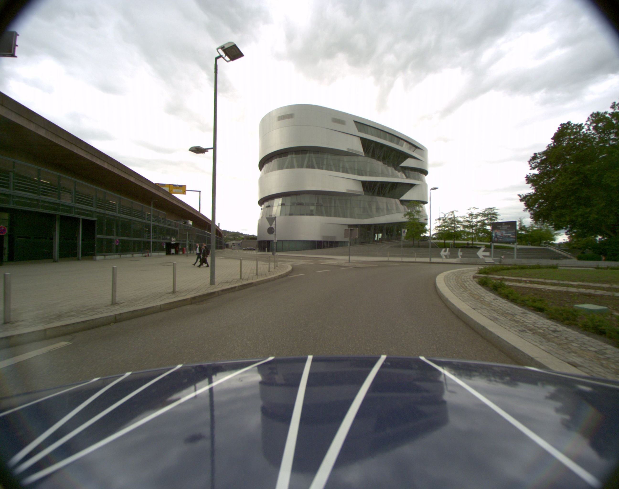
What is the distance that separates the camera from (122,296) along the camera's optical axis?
6.66 meters

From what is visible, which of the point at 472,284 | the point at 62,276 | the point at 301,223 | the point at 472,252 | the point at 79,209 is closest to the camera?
the point at 472,284

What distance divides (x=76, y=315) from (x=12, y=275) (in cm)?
1214

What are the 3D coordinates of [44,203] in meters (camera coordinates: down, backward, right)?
(-3.27, -16.42, -20.11)

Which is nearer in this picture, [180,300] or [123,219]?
[180,300]

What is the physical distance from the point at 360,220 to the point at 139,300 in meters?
72.8

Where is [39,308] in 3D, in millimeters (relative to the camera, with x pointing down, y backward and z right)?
(1547, -5474, -6835)

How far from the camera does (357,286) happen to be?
28.3 ft

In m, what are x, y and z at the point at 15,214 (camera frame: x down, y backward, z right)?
(-2.63, -17.75, -24.08)

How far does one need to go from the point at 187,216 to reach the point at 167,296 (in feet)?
210

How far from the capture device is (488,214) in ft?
183

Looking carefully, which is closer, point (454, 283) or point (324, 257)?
point (454, 283)

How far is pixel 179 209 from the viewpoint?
5172 centimetres

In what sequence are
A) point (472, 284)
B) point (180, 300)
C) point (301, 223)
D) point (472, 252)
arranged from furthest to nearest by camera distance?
point (301, 223)
point (472, 252)
point (472, 284)
point (180, 300)

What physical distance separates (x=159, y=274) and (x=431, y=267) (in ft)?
61.2

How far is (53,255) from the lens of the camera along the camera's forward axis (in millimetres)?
21004

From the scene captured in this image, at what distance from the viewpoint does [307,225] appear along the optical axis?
68.6 meters

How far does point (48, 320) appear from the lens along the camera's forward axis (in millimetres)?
4544

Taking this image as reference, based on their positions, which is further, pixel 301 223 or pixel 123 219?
pixel 301 223

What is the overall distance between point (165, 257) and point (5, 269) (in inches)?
634

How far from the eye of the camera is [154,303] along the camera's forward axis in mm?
5831

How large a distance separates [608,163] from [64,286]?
180 ft

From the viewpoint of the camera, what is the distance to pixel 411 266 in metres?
18.1
